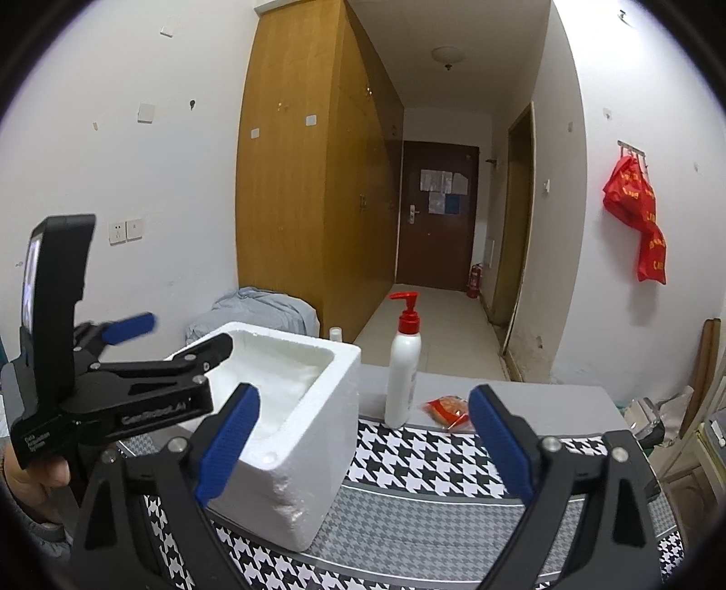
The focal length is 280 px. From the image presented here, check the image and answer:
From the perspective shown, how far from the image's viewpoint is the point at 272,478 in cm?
13.8

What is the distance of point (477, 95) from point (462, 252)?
6.869 feet

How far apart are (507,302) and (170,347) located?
274.6cm

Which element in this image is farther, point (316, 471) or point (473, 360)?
point (473, 360)

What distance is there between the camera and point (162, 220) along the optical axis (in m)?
0.97

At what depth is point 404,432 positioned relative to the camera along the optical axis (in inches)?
14.72

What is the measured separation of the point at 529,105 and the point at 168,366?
7.770 ft

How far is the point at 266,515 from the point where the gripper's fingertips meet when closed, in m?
0.15

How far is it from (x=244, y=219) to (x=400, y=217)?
2.57m

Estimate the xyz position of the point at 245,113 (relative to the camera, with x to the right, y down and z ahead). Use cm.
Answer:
(-70.3, -116.1, 123.7)

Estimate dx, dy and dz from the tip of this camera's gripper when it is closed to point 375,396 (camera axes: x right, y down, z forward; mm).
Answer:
(18, 111, 323)

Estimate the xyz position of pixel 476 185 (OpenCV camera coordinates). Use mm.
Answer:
(1482, -1626, 3205)

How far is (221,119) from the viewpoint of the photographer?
1.12 meters

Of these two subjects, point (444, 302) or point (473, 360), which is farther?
point (444, 302)

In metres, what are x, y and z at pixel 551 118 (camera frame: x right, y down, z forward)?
(1.132, -1.154, 1.090)

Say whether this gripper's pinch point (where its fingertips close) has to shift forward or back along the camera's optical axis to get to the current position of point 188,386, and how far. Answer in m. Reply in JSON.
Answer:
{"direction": "back", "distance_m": 0.019}

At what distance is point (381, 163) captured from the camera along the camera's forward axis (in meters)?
2.32

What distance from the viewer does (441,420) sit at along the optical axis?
0.39 metres

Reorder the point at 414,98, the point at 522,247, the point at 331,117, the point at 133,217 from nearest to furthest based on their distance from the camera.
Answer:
the point at 133,217
the point at 331,117
the point at 522,247
the point at 414,98

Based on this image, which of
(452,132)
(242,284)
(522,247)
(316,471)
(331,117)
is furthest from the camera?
(452,132)

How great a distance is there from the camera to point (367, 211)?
2.11 m

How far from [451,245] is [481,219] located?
1.845ft

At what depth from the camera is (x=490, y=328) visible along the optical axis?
8.425 ft

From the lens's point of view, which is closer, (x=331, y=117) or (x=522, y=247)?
(x=331, y=117)

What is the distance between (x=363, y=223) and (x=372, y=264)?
53.2 cm

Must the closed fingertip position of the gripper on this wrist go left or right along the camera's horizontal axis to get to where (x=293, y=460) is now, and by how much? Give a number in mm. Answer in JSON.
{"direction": "left", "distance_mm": 45}

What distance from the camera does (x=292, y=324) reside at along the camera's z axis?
52.45 inches
